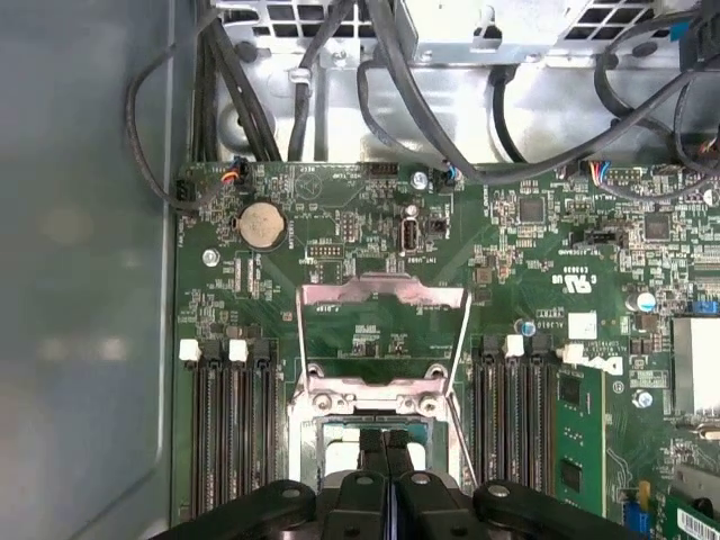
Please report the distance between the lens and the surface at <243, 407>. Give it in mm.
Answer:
About 196 mm.
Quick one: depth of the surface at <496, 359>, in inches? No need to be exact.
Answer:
I'd say 8 in.
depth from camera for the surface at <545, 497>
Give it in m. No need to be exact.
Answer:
0.10 m, roughly.
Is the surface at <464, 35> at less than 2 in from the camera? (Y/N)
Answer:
N.
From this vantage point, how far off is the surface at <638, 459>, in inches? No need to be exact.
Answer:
The surface at <638, 459> sits about 8 in away.
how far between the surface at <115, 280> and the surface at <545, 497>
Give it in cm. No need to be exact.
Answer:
approx 15 cm
